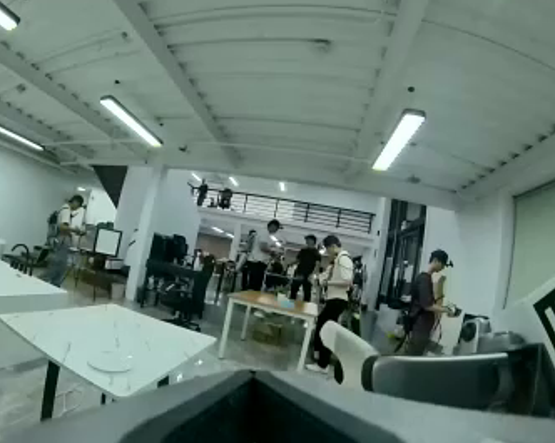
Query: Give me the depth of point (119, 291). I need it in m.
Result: 3.98
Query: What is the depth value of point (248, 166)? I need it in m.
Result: 4.27
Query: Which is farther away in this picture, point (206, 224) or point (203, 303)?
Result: point (206, 224)
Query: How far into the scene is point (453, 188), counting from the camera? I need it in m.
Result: 3.83
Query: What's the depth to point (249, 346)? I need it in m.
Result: 3.17
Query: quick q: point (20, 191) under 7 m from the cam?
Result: yes
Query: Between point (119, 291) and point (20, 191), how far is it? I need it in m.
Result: 3.14
